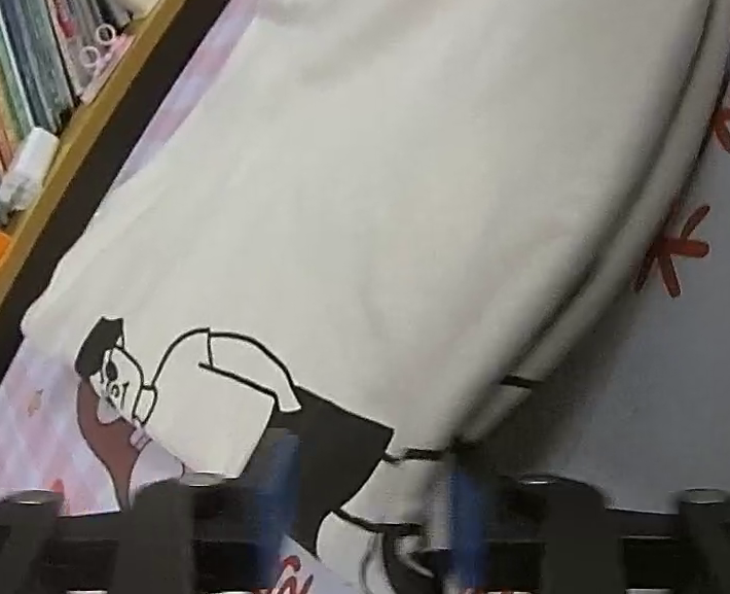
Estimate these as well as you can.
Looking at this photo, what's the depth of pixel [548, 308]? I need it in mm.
Its depth is about 147 mm.
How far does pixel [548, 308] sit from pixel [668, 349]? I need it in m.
Estimated: 0.03 m.
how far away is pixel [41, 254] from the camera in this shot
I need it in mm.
554 mm, roughly.
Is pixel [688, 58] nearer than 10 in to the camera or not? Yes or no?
Yes.
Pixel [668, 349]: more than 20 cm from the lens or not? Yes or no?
No.
